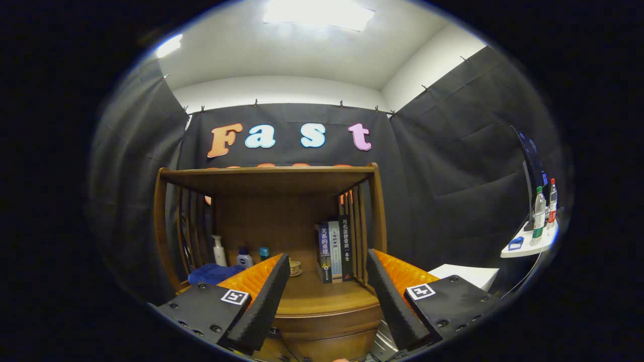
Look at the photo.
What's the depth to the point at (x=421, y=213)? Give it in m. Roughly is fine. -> 1.07 m
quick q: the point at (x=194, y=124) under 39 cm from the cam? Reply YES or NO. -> NO
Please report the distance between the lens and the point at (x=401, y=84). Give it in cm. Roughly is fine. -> 169 cm
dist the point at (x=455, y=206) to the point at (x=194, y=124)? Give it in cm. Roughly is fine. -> 211 cm
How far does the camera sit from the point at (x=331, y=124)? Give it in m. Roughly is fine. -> 1.31 m
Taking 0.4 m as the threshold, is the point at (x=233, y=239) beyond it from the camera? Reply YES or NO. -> YES
